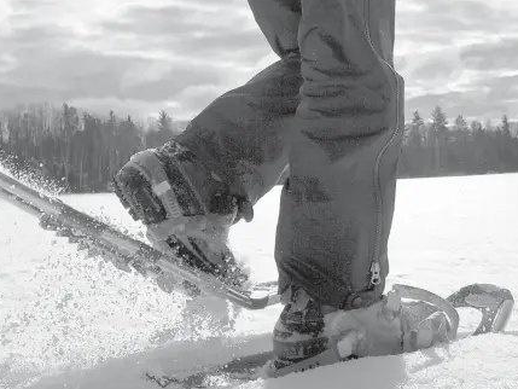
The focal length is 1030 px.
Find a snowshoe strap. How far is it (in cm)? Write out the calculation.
Location: (431, 301)
Edges: (394, 285), (458, 324)
Size in the image = √((458 - 394)² + (324 - 285)²) = 75 px
Real size ≈ 13.2 cm
Depth = focal length × real size / size in the image = 1030 × 13.2 / 75 = 181.3 cm
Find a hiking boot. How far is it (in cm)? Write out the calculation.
Location: (349, 332)
Edges: (274, 340), (448, 323)
Size in the image = √((448 - 274)² + (340 - 323)²) = 175 px
Real size ≈ 27.7 cm
Depth = focal length × real size / size in the image = 1030 × 27.7 / 175 = 163.0 cm
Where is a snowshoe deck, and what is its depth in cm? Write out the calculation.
Location: (461, 298)
Edges: (161, 385), (512, 295)
Size in the image = √((512 - 161)² + (385 - 295)²) = 362 px
Real size ≈ 64.0 cm
Depth = focal length × real size / size in the image = 1030 × 64.0 / 362 = 182.1 cm
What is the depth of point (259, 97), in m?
1.911
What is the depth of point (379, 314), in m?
1.654
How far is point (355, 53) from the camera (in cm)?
160.8
